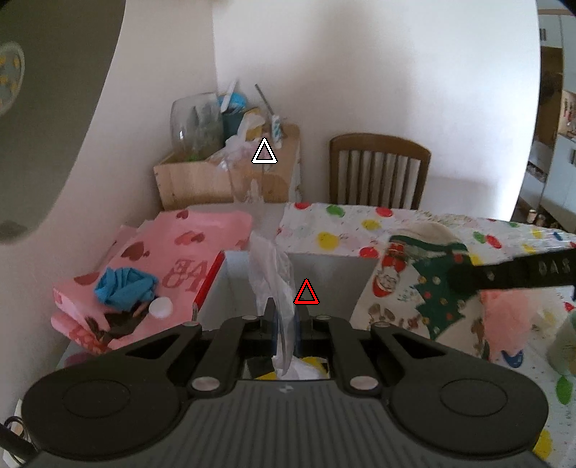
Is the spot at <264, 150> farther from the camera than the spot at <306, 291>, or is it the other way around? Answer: The spot at <264, 150>
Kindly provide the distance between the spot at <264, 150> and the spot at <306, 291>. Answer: Approx. 486 millimeters
